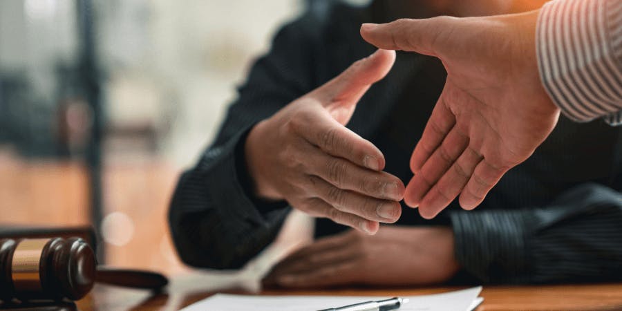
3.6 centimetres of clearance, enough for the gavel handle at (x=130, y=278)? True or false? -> True
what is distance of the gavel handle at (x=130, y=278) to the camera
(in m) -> 0.913 metres
